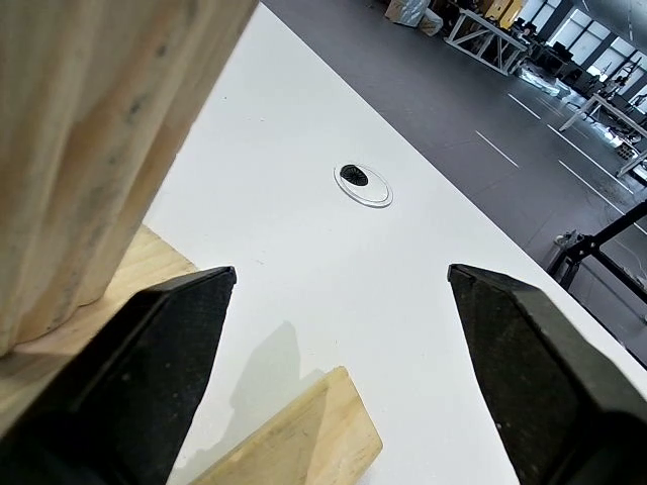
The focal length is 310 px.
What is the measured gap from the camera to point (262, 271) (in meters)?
0.183

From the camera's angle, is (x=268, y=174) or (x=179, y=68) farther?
(x=268, y=174)

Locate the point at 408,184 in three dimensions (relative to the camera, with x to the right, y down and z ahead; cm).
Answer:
(7.6, -7.6, 32.2)

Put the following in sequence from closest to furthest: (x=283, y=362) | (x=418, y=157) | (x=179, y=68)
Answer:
(x=179, y=68) < (x=283, y=362) < (x=418, y=157)

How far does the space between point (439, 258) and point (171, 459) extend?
238 millimetres

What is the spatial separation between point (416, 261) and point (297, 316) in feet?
0.389

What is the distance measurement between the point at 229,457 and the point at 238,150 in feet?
0.683

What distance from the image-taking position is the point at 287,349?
160mm

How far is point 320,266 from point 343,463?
11.1cm

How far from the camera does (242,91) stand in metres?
0.299

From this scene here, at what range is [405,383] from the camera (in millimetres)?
176

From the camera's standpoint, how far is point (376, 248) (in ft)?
0.786

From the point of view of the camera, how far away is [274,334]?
0.162 metres

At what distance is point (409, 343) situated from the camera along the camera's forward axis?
0.641ft

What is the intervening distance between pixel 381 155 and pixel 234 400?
0.284 m

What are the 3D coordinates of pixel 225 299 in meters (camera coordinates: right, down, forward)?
(-0.034, 0.013, 0.095)

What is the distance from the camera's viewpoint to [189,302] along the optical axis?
7.4 centimetres

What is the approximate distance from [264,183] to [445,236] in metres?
0.171

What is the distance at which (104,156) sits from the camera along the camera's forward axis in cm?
7.1

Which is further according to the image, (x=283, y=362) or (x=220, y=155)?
(x=220, y=155)

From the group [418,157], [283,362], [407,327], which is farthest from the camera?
[418,157]

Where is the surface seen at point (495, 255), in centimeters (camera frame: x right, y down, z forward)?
(15.8, -0.2, 30.5)

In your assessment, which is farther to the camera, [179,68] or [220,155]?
[220,155]
